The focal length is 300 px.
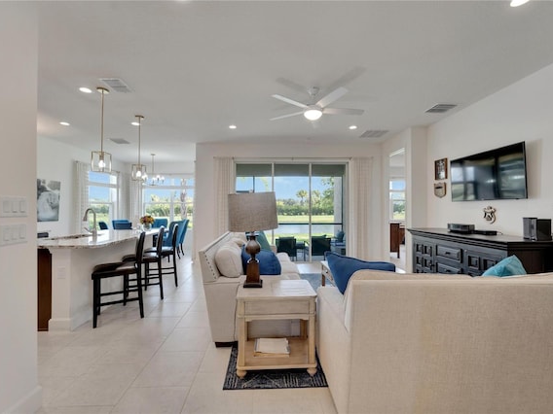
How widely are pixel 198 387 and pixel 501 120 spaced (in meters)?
4.39

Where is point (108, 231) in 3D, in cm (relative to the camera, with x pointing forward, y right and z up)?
(464, -262, -39)

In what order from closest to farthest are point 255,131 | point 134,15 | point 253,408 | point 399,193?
point 253,408 → point 134,15 → point 255,131 → point 399,193

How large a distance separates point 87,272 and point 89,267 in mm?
59

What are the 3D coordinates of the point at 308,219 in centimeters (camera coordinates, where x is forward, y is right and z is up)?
(703, 75, -29)

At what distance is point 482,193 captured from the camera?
3886 mm

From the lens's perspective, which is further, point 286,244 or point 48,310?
point 286,244

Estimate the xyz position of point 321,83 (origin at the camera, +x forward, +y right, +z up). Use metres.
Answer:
(3.45, 0.53, 1.44)

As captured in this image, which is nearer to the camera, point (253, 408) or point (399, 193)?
point (253, 408)

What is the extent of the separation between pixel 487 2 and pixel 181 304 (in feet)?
13.9

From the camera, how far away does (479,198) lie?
12.9 feet

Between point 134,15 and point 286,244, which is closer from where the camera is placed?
point 134,15

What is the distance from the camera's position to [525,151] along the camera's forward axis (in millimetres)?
3286

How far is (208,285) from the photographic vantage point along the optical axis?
8.65 ft

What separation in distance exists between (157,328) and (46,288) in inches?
47.5

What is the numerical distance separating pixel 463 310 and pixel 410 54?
2460 millimetres

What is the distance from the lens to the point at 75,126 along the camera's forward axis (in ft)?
17.6

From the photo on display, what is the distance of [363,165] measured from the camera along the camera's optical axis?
6799 millimetres

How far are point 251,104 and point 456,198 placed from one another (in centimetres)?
331

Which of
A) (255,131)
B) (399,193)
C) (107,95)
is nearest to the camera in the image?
(107,95)

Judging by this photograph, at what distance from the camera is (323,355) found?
79.5 inches

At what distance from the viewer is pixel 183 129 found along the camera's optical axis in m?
5.56

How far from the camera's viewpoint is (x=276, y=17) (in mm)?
2289
